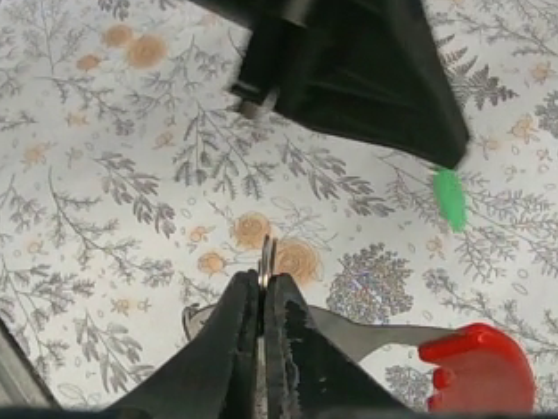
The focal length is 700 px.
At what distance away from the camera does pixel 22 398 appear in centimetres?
47.5

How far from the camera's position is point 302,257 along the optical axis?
1.635 ft

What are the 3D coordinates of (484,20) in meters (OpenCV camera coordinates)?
(0.173, -0.160, 0.589)

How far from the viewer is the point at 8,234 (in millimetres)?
550

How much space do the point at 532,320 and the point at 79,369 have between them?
0.304 m

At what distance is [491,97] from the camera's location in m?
0.546

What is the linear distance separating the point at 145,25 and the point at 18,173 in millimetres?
185

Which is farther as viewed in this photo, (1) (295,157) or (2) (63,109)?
(2) (63,109)

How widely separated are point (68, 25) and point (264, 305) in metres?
0.614

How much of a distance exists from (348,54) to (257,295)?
0.169 m

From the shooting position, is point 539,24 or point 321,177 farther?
point 539,24

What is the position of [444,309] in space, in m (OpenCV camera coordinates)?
(0.109, 0.066, 0.462)

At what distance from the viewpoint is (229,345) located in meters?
0.101

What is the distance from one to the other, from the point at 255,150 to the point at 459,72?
176mm

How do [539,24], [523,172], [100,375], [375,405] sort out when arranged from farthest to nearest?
[539,24], [523,172], [100,375], [375,405]

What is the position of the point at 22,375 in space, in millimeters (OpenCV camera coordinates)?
(-180, 116, 485)

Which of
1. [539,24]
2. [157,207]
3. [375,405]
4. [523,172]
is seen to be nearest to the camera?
[375,405]

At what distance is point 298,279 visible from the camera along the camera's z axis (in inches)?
19.32

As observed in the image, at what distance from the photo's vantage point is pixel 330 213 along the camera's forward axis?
1.689 feet

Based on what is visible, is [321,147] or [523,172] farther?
[321,147]

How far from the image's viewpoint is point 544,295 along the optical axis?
0.457m

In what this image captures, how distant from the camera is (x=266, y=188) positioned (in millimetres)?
535

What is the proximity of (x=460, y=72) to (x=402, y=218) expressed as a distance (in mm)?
145
